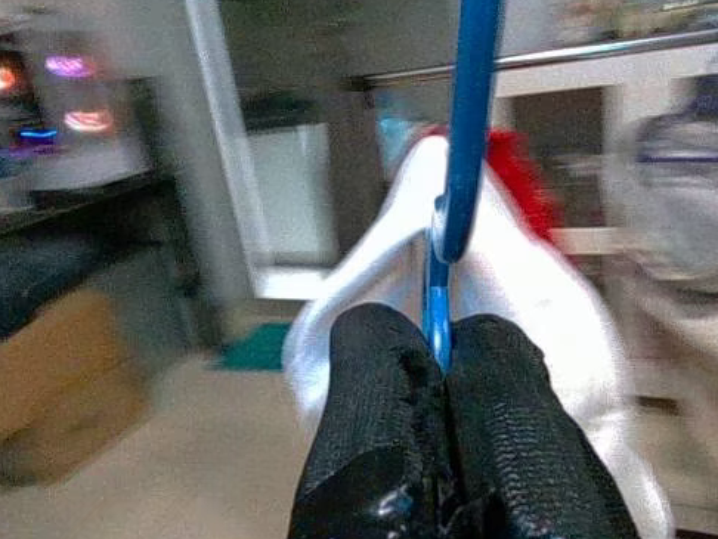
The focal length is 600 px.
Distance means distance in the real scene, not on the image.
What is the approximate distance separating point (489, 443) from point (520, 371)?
14 mm

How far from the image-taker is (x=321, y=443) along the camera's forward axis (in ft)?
0.220

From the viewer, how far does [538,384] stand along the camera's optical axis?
0.235ft

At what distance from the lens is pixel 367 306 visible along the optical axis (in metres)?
0.093

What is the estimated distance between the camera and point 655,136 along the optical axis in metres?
0.837

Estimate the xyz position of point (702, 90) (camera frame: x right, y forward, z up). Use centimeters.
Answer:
(60.6, 102.1, 31.5)

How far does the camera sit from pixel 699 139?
79.2cm

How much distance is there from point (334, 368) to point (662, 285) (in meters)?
0.821

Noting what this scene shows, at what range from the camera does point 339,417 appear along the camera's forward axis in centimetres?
6.9

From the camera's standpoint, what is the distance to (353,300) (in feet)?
0.428

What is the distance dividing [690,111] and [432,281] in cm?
85.7

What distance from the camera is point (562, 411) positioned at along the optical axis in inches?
2.69

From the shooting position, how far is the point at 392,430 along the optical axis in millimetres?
64

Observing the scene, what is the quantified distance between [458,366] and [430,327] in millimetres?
13

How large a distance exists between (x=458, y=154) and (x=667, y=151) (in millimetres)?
878

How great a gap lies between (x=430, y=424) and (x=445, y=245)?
0.037m

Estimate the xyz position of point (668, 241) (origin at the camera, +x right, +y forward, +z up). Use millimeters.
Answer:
(452, 845, 40)

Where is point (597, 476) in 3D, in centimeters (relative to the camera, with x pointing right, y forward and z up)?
(2.6, 6.2, -2.2)
